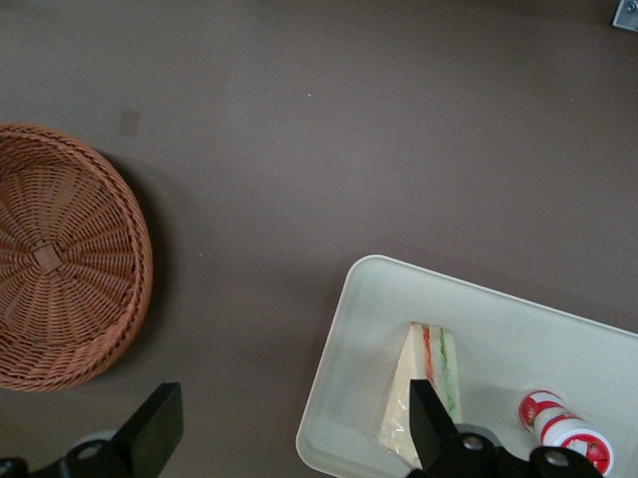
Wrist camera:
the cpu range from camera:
Not visible
sensor-to-basket distance:
45.5 centimeters
sandwich in frame:
Y
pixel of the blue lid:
Not found
